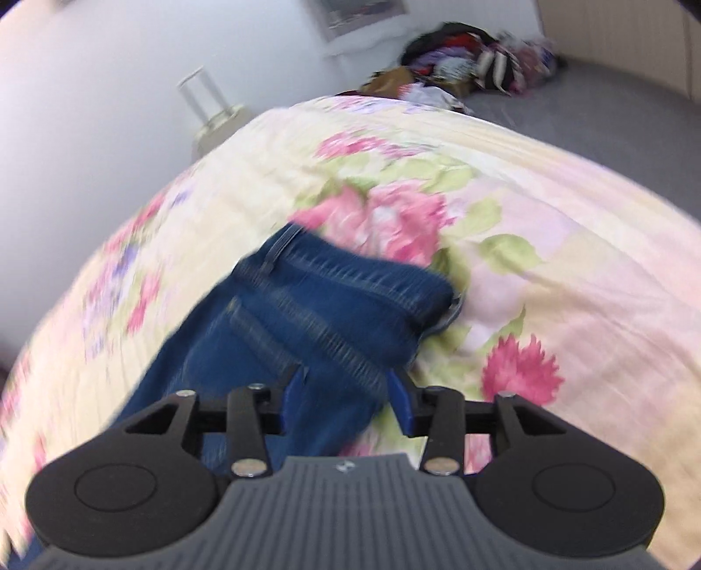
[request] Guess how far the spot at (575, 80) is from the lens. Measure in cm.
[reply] 154.2 centimeters.
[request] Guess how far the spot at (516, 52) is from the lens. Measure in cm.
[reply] 147.8 centimeters.
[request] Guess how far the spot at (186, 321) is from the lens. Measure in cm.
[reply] 32.4 centimeters.
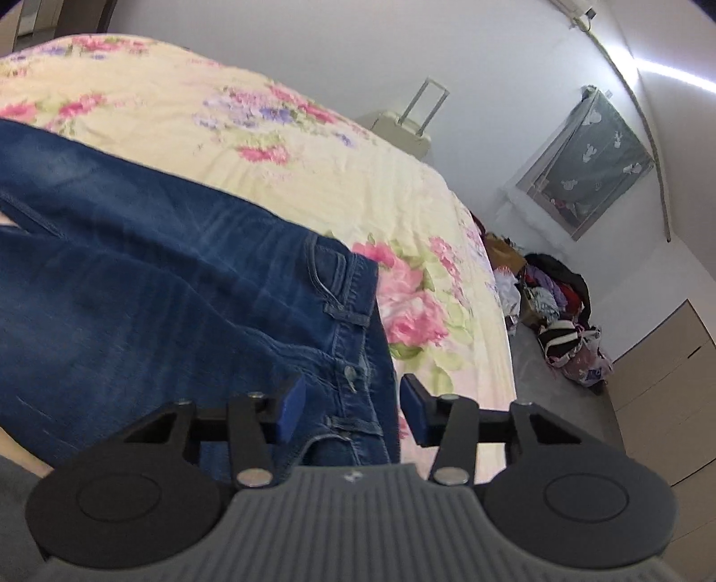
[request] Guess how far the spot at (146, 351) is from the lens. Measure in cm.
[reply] 24.3 centimeters.
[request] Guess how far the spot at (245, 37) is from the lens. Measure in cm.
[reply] 156.1 centimeters.
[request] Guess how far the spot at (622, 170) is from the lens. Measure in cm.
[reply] 185.0 centimeters.
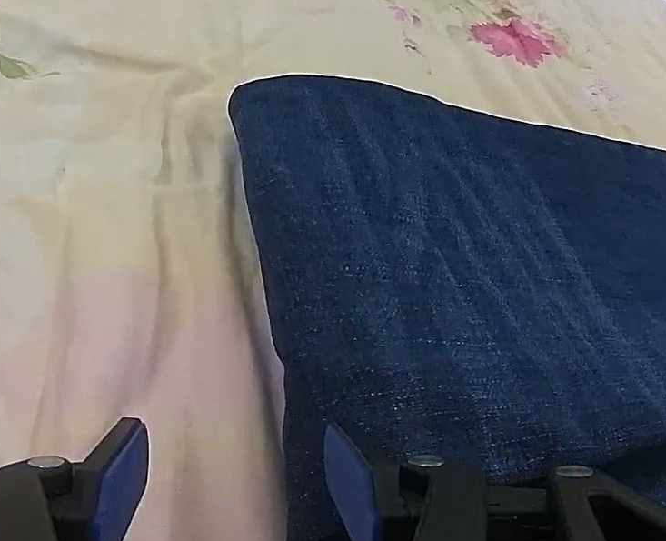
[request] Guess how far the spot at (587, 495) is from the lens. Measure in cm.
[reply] 9.2 centimeters.
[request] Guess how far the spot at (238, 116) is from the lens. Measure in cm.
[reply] 29.0 centimeters.
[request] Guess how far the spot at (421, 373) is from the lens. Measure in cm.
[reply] 20.5 centimeters.
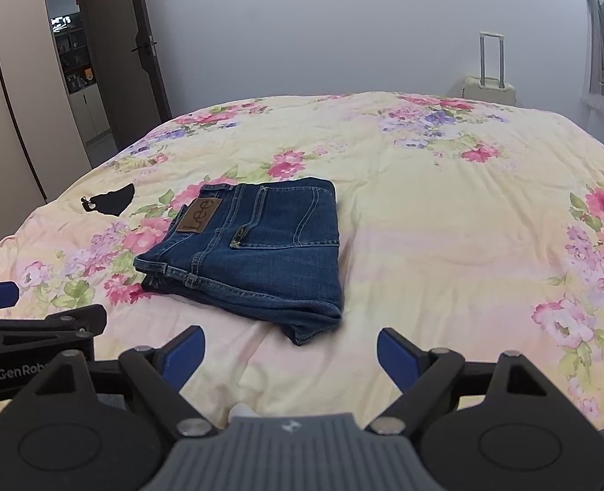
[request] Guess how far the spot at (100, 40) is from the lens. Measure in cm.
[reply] 203.7 centimeters.
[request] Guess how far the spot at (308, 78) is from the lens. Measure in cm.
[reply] 211.6 centimeters.
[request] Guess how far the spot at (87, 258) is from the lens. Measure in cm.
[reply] 50.1 centimeters.
